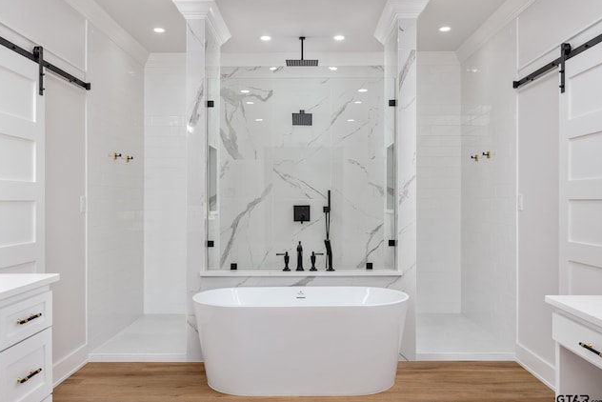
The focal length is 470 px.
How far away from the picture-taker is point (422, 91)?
4.94 metres

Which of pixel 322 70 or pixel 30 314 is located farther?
pixel 322 70

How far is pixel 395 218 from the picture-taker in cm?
375

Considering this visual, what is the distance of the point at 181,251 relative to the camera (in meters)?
4.94

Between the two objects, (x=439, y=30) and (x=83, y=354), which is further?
(x=439, y=30)

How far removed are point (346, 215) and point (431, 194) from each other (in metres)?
1.23

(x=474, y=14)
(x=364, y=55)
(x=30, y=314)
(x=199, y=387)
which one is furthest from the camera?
(x=364, y=55)

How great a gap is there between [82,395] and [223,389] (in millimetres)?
896

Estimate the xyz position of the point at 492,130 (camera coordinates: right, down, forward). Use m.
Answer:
(1.68, -0.61, 4.12)

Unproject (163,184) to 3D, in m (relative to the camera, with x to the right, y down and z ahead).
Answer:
(-1.45, -0.18, 4.96)

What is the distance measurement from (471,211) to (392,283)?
146 centimetres

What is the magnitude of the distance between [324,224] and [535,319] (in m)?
1.79

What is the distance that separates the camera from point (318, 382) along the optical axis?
2.97 m

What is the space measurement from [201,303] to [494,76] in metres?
3.06

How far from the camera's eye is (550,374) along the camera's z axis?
3.11 meters

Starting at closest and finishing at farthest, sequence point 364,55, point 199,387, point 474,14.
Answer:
point 199,387 → point 474,14 → point 364,55

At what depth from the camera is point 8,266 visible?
266 cm

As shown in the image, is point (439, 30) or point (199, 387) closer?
point (199, 387)

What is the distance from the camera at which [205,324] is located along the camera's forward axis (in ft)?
9.84

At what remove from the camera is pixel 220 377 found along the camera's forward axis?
119 inches

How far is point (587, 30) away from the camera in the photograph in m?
2.72

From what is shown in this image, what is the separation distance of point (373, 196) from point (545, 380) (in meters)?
1.84

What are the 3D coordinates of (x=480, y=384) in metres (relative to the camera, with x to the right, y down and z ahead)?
(1.20, 1.22, 3.14)
